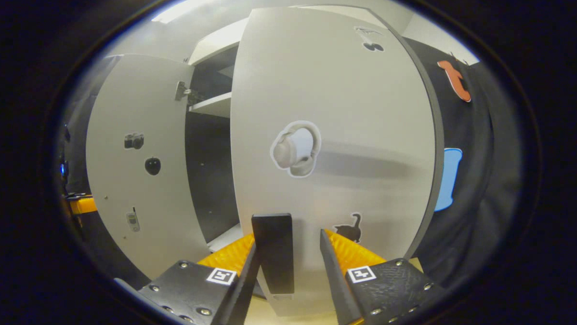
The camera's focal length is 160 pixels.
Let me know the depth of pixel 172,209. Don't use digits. Twenty-six centimetres.
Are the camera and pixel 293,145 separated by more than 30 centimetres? No.
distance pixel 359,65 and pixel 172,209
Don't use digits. Forty-three centimetres.
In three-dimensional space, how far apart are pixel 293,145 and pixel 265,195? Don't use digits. Six centimetres.
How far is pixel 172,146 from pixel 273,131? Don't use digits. Twenty-seven centimetres.
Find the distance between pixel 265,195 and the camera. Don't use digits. Fifteen centimetres.
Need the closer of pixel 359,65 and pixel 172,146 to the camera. Pixel 359,65.
